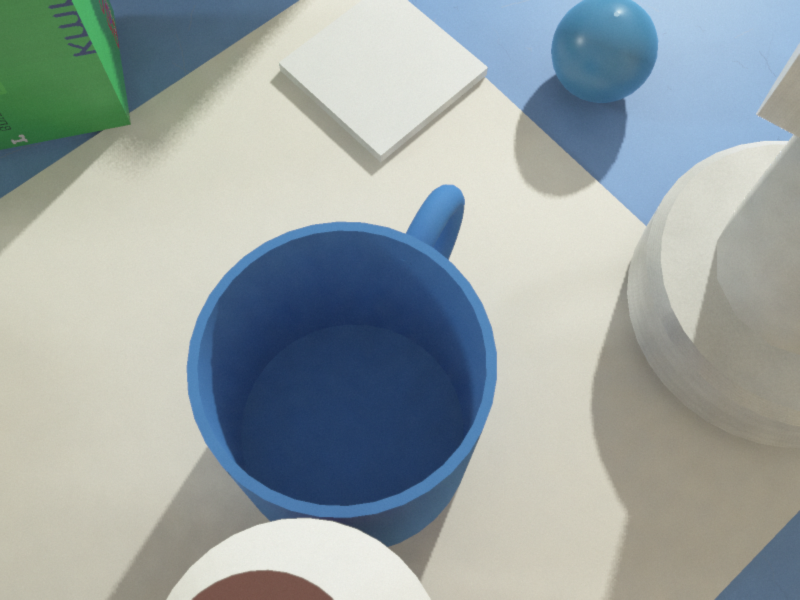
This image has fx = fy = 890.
Operator: How long would a straight line from the tile seen at (383, 72) to pixel (295, 428) be? Measure in cm. Format: JSON
Robot: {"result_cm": 15.6}
Operator: How far is the ball seen at (604, 49) from me, looking through this camera? Measure in cm. Format: JSON
Robot: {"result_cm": 34.4}
Operator: Depth to the tile seen at (383, 72), please. Measure in cm. Format: JSON
Robot: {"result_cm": 37.5}
Operator: Distance, pixel (189, 333) to pixel (356, 55)? Measure in cm. Format: JSON
Robot: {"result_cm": 13.9}
Operator: How far from the camera would you say pixel (329, 299) is? Measure in cm. Format: JSON
Robot: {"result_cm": 30.8}
Operator: Give me the range from the camera to the mug seen at (347, 372). Measure in cm. Format: JSON
Robot: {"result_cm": 32.7}
Operator: Pixel (473, 127) is how far from the camera? Measure in cm. Format: JSON
Robot: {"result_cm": 37.2}
